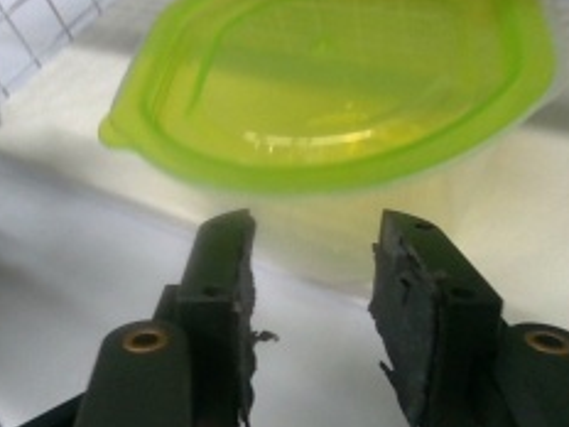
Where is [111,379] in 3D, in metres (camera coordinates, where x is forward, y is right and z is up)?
(0.064, -0.021, -0.020)

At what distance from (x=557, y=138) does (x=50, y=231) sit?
0.20 m

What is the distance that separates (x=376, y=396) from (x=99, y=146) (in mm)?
154

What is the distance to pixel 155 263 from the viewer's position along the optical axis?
0.654 ft

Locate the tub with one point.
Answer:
(344, 50)

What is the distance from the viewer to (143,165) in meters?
0.21

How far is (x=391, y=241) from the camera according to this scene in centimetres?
10.2

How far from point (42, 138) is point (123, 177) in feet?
0.19

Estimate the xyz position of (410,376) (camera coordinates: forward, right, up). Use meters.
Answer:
(0.085, 0.020, -0.026)

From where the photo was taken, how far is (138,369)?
6.6cm

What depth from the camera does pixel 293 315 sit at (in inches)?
6.85

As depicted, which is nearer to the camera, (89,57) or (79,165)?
(79,165)

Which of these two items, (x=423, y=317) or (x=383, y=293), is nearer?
(x=423, y=317)

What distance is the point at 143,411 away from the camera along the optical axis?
5.9 cm

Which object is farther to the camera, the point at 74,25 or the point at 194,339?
the point at 74,25

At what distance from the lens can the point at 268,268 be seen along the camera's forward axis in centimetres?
18.6

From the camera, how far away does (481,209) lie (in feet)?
0.55

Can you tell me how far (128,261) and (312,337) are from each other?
80 millimetres
